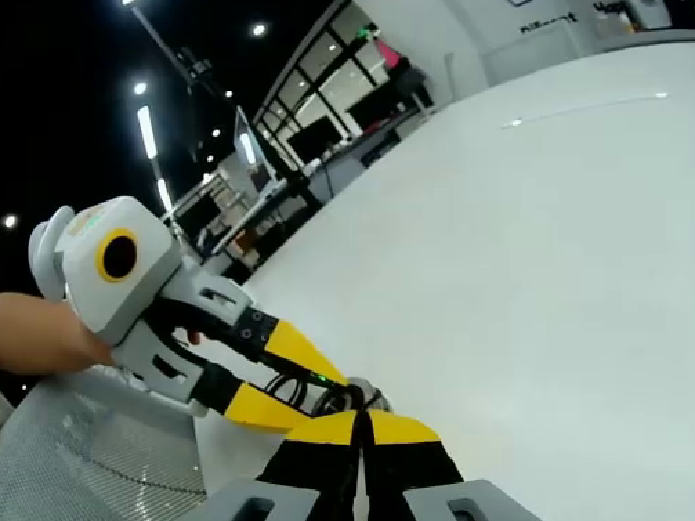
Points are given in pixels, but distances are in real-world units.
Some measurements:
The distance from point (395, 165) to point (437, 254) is 0.444 m.
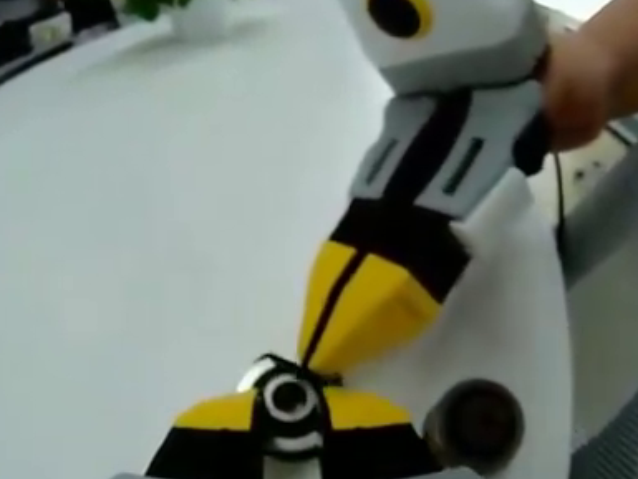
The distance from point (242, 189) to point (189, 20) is 0.560 m.
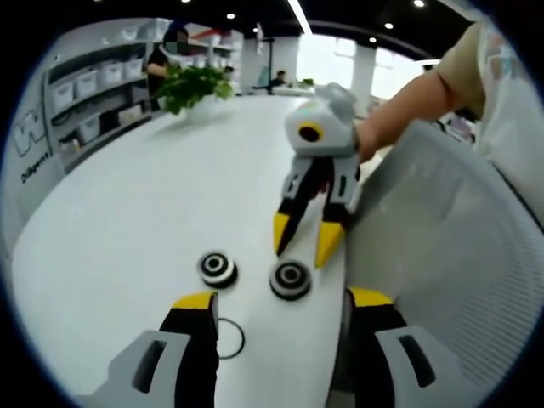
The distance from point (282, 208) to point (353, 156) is 0.104 m.
